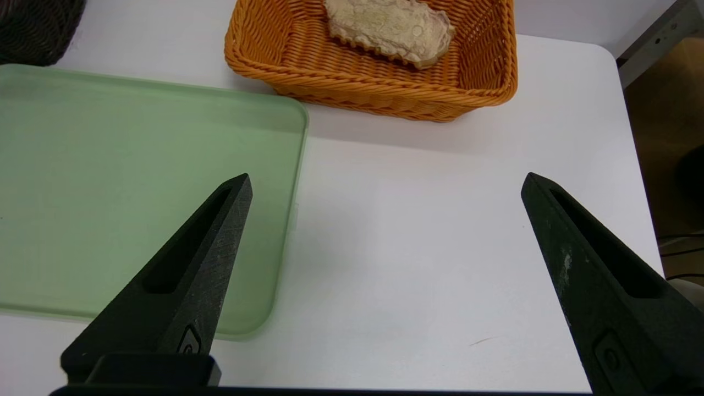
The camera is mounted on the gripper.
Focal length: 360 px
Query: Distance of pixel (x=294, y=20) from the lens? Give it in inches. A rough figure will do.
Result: Roughly 18 in.
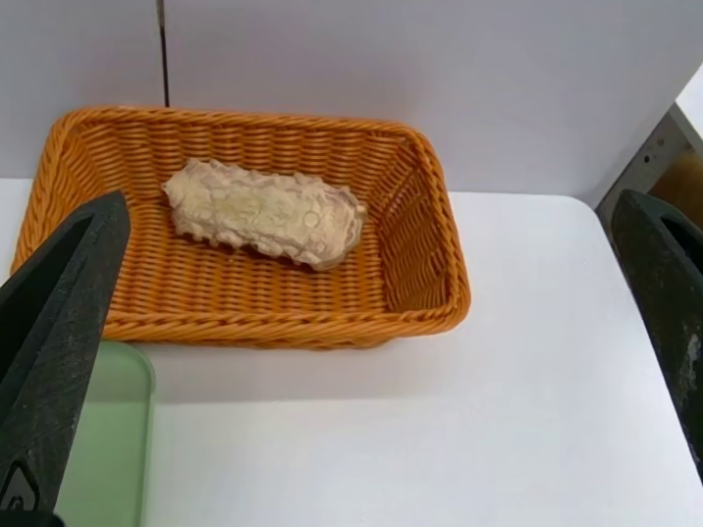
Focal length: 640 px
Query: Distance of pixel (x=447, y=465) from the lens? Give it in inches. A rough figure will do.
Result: Roughly 18 in.
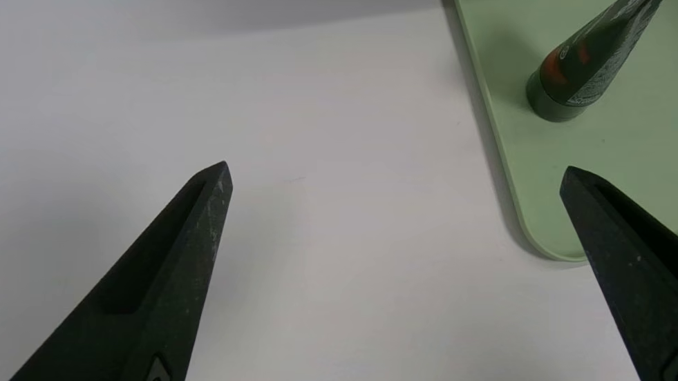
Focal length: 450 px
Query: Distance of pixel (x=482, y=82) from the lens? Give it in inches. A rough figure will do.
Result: Roughly 13 in.
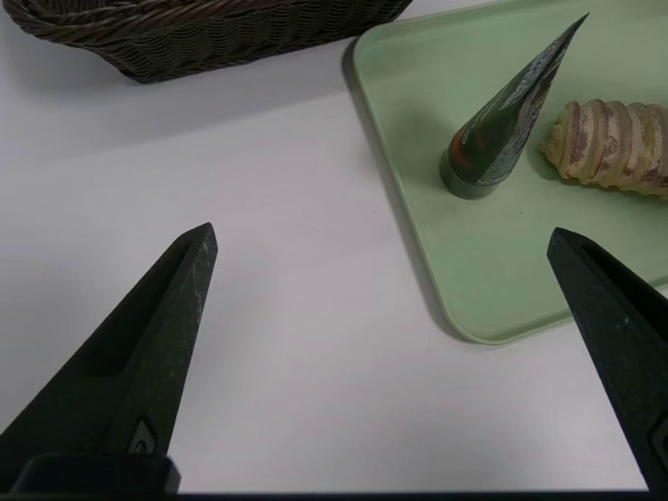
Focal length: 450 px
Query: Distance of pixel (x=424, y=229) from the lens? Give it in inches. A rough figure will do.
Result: Roughly 13 in.
